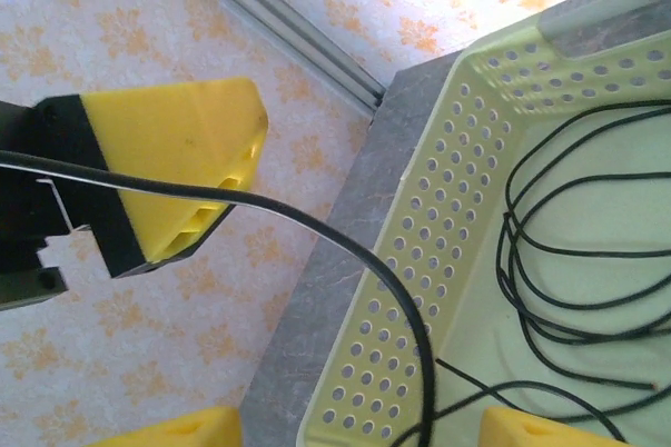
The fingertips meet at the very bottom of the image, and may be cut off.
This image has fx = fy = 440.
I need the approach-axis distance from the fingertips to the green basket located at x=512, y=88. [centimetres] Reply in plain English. Depth-wise, along the approach, the green basket located at x=512, y=88 lies in front of the fingers by 25.7 cm.
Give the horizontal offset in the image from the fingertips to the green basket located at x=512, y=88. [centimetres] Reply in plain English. The TCP must translate sideways to align with the green basket located at x=512, y=88, by 10.7 cm to the right.
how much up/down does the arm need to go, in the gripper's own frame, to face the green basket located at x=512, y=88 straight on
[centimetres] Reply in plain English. In the gripper's own frame, the green basket located at x=512, y=88's up/down displacement from the approach line is 5.0 cm up.
